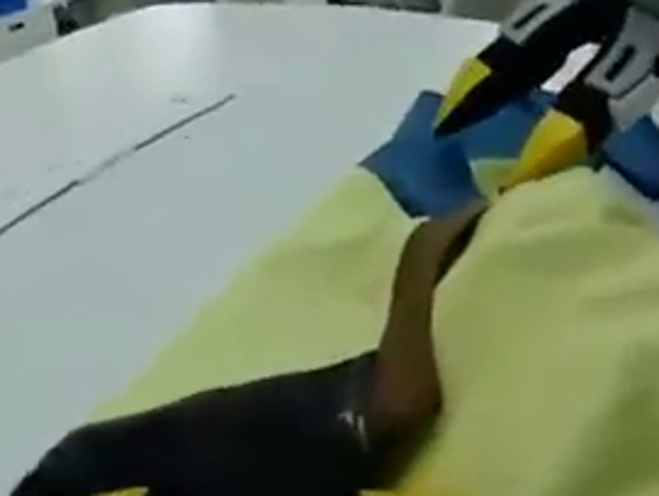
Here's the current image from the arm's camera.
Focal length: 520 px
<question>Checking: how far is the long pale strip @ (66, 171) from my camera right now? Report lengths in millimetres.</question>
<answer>Around 327 millimetres</answer>
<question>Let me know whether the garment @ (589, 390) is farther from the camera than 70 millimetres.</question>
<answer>Yes</answer>
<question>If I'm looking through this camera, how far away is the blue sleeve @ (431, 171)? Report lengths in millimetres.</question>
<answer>Around 279 millimetres</answer>
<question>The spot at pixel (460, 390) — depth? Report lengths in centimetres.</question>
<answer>Around 14.4 centimetres</answer>
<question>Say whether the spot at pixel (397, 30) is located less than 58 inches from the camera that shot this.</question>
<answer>Yes</answer>
